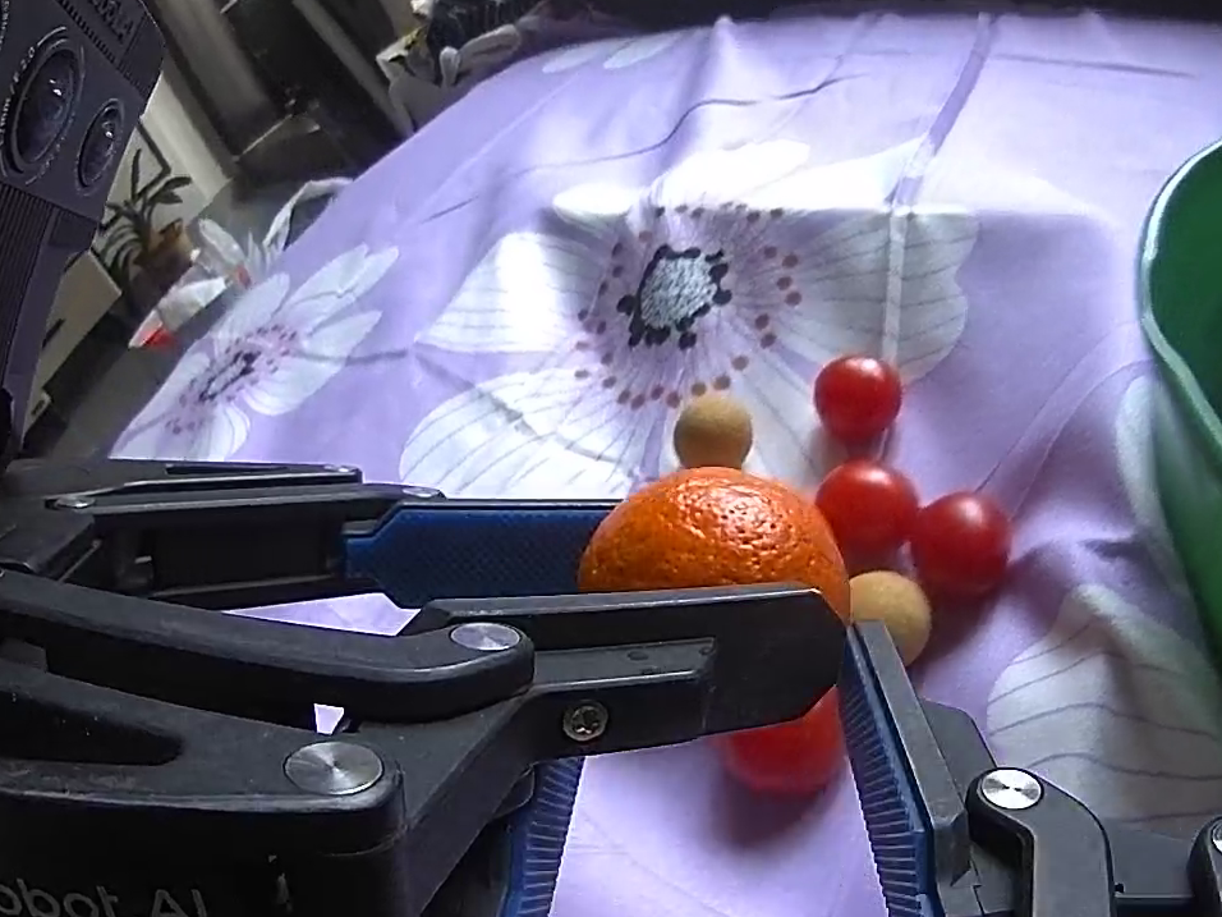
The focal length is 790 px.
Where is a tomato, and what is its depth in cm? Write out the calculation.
Location: (859, 395)
Endpoints: (845, 357), (873, 439)
Size in pixels = sqrt((873 - 845)^2 + (439 - 357)^2) = 87 px
Physical size ≈ 2.8 cm
Distance from the camera = focal length * physical size / size in pixels = 790 * 2.8 / 87 = 25.4 cm
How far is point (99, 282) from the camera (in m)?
1.631
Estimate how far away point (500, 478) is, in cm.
27.4
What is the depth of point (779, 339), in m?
0.289
